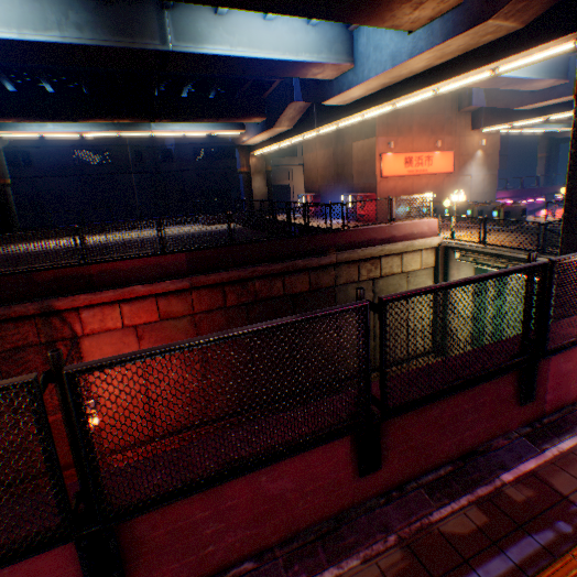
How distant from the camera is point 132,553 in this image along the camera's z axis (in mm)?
2879

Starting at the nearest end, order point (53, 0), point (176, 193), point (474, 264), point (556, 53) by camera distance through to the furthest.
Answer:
point (556, 53) < point (53, 0) < point (474, 264) < point (176, 193)

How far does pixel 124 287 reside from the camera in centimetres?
1211

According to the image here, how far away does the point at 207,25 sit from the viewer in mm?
11602

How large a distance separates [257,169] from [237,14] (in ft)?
73.6

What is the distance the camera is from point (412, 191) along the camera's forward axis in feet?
84.2

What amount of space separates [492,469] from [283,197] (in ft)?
162

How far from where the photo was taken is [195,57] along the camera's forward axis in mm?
12064

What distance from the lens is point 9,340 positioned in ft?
37.4

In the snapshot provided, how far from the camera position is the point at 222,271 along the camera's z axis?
13327 mm

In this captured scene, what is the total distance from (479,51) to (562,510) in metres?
12.1

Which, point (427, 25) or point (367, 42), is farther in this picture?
point (367, 42)

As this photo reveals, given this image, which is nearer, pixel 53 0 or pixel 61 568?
pixel 61 568

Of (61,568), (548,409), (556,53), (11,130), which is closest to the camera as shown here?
(61,568)

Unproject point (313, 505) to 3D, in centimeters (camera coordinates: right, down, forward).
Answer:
(24, 205, 349)

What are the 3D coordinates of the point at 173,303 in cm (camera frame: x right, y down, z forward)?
(-416, 49, 1300)

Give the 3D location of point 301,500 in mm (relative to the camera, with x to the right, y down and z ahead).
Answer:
(125, 1958, 3416)

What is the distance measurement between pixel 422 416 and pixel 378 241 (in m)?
13.0

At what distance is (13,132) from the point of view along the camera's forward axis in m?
23.4

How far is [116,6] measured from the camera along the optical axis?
10573mm

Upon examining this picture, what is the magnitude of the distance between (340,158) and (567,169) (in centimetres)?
2084

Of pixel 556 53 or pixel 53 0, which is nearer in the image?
pixel 556 53

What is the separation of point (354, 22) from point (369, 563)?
12.4 m
